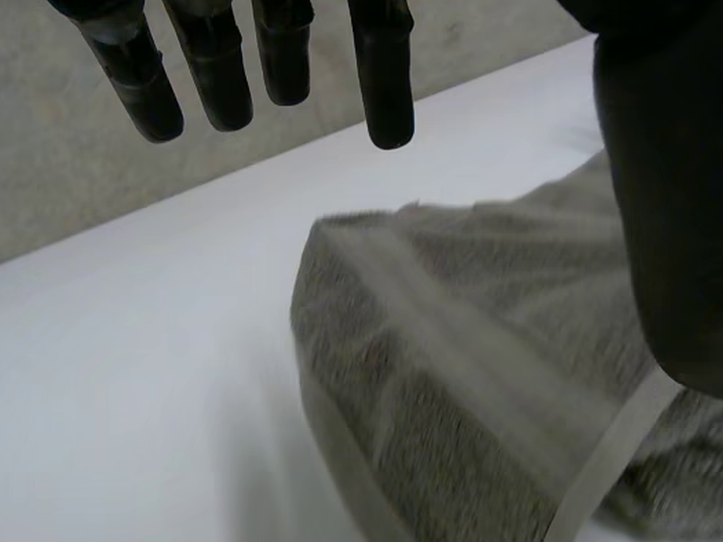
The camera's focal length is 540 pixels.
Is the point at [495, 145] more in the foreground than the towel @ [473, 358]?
no
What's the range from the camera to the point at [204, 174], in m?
I'd estimate 0.727m.
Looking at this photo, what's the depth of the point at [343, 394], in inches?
It's about 10.3in away.
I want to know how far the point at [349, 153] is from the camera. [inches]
Close to 25.7in.
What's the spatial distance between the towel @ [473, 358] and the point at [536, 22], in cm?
Somewhere around 73.8cm.
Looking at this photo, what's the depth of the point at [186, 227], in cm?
The point at [186, 227] sits about 59.1cm away.
